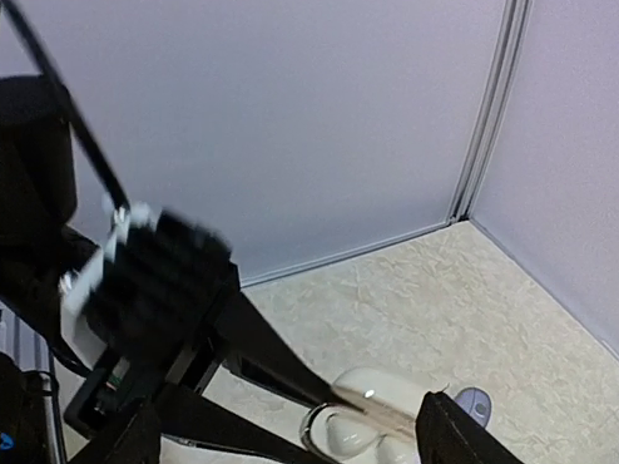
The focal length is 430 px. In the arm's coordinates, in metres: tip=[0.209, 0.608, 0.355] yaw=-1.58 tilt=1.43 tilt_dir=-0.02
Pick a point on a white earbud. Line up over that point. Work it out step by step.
White earbud: pixel (350, 437)
Going straight down, the gripper lands: below the image
Offset right in the image ~ 0.026 m
Offset up in the image ~ 0.020 m
Image right, in the arm's axes = (cos(yaw), sin(yaw)) = (cos(-1.58), sin(-1.58)) = (-0.009, -1.000)
Image up, in the arm's axes = (-sin(yaw), cos(yaw)) = (1.000, -0.009)
Move = offset right * image right + offset up * image up = 0.026 * (-0.009, -1.000) + 0.020 * (1.000, -0.009) = (0.020, -0.026) m
Target = tip + move = (0.209, 0.608) + (0.020, -0.026) = (0.229, 0.582) m
Distance to move = sqrt(0.020**2 + (-0.026)**2) = 0.033 m
Already lined up (within 0.02 m)? 0.033 >= 0.02, so no
